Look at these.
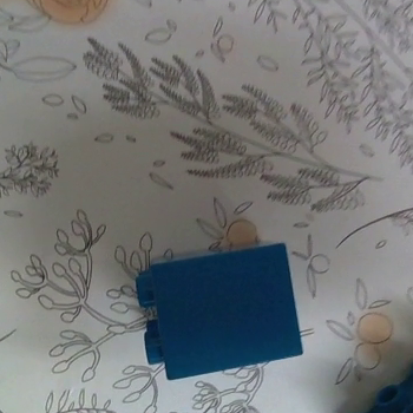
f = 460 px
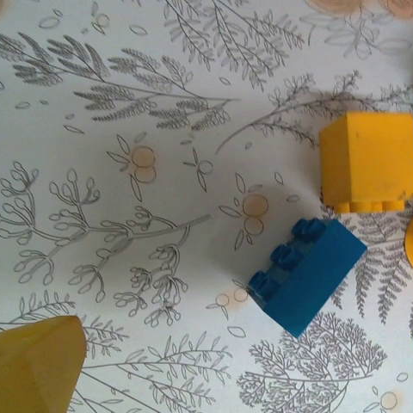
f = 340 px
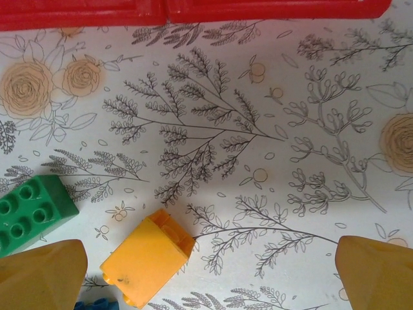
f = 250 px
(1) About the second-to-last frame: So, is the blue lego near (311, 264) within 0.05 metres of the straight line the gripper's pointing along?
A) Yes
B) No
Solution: A
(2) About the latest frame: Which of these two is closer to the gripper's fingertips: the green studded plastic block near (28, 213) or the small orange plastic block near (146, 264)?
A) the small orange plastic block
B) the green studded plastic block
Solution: A
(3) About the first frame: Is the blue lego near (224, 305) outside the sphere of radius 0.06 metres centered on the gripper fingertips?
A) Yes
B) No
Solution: B
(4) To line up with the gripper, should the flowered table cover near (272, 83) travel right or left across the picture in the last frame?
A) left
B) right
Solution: A
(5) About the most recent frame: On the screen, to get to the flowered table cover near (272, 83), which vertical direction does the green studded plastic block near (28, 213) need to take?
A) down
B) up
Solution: B
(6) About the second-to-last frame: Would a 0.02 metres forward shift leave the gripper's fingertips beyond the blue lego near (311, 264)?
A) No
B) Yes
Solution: A
